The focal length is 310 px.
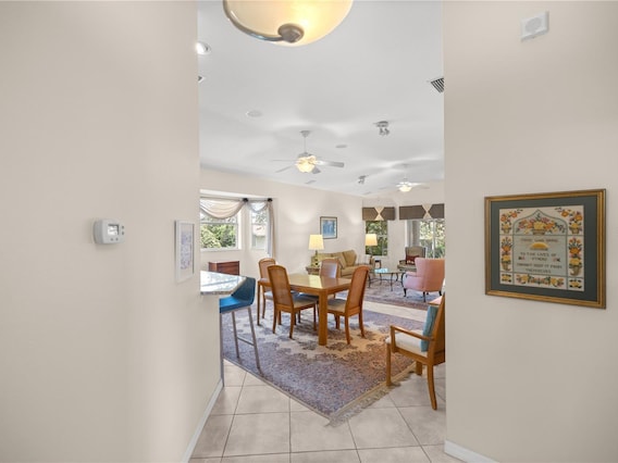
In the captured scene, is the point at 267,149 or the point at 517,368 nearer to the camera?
the point at 517,368

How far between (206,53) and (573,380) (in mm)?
3309

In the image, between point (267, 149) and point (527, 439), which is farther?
point (267, 149)

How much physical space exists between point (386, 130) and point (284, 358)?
10.3ft

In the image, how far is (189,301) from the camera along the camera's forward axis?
6.97 feet

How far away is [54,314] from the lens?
94 centimetres

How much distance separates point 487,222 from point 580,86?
2.56 ft

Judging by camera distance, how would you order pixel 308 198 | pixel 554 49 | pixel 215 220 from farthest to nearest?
pixel 308 198 > pixel 215 220 > pixel 554 49

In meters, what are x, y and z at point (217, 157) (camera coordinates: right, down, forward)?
(-1.55, -1.26, 5.28)

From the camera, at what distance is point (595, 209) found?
1.52 metres

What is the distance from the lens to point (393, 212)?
967 centimetres

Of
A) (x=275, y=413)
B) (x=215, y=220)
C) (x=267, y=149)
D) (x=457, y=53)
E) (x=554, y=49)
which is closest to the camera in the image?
(x=554, y=49)

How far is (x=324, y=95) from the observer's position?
3395mm

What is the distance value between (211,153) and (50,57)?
4326 millimetres

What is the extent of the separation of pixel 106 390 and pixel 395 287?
727 centimetres

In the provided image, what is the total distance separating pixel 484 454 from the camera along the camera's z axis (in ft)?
6.16

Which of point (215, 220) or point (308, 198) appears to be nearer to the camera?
point (215, 220)

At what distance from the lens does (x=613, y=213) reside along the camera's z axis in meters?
1.49

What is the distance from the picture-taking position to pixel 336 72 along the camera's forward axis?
2966 millimetres

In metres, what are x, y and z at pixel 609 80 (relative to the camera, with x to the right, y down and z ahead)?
(1.42, -0.71, 1.49)

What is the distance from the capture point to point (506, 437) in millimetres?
1808

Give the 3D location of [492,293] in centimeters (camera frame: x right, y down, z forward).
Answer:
(107, 36, 183)

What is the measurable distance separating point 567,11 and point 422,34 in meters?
1.07
